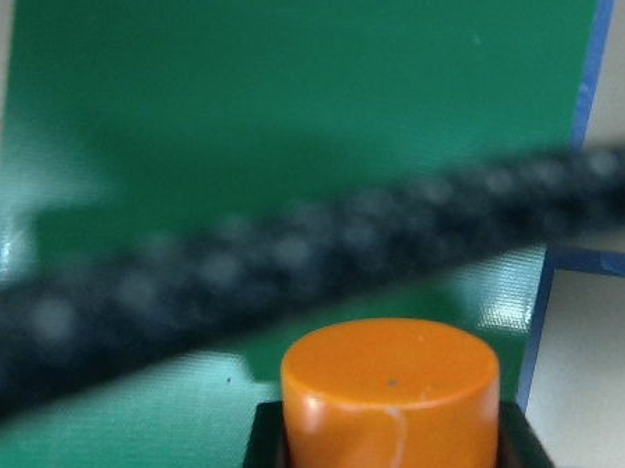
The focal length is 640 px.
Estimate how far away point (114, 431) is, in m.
0.176
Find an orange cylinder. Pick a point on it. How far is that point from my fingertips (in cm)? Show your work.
Where the fingertips would meet: at (385, 439), depth ≈ 16.0 cm
Orange cylinder: at (392, 399), depth ≈ 12.1 cm
Forward = object depth - fingertip depth = 12.1 - 16.0 = -3.9 cm
Right of the fingertips ≈ -0.2 cm
Down from the fingertips ≈ -2.2 cm
Straight-line distance = √(forward² + right² + down²) = √((-3.9)² + (-0.2)² + (-2.2)²) = 4.5 cm
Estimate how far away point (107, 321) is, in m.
0.130
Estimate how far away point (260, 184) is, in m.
0.171
